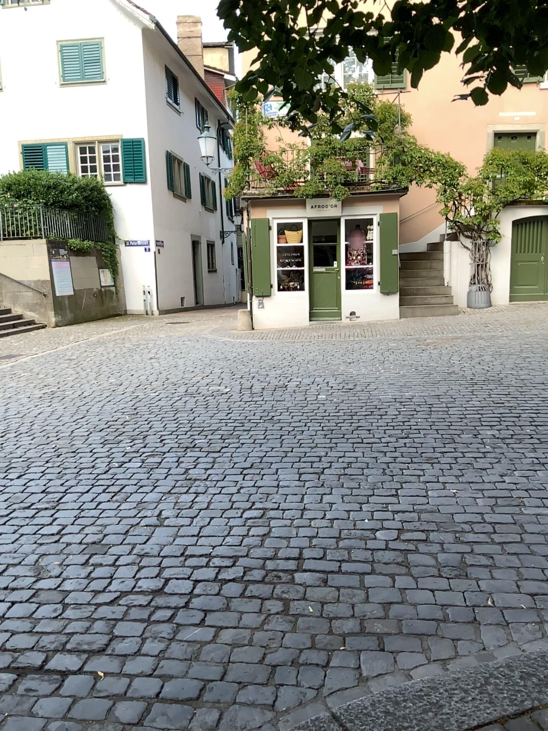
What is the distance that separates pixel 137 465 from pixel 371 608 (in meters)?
2.55

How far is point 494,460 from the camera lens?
453 centimetres

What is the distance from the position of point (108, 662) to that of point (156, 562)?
31.9 inches

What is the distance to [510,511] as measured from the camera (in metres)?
3.69

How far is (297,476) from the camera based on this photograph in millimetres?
4426

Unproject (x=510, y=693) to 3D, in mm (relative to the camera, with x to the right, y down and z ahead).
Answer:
(797, 1118, 2051)

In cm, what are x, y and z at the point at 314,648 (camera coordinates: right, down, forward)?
(16, 117, 249)

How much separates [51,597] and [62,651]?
1.57 feet

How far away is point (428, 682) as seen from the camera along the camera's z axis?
2.14m

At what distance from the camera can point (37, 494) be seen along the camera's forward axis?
14.1 ft

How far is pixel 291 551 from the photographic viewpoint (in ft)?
10.9

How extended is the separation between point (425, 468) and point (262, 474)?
1.20 meters

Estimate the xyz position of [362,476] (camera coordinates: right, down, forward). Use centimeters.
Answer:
(63, 82, 437)

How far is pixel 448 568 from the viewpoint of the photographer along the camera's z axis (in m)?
3.09

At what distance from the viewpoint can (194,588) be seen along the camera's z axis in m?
2.99

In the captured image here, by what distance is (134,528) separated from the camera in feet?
12.1
